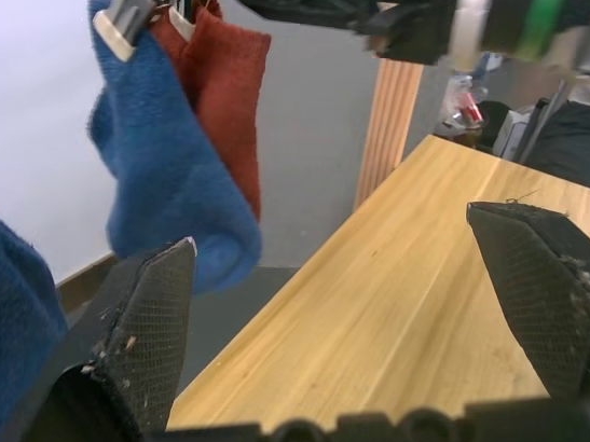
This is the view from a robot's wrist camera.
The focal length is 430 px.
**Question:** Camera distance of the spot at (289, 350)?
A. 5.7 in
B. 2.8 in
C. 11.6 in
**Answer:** C

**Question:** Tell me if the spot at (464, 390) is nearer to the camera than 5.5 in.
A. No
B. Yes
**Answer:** A

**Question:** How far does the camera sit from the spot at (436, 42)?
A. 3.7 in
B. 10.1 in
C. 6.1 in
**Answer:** C

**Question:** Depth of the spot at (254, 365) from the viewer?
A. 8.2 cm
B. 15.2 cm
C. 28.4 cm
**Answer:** C

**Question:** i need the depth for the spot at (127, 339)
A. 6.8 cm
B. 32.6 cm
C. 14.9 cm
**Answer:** A

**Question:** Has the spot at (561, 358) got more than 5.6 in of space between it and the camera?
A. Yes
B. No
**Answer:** B

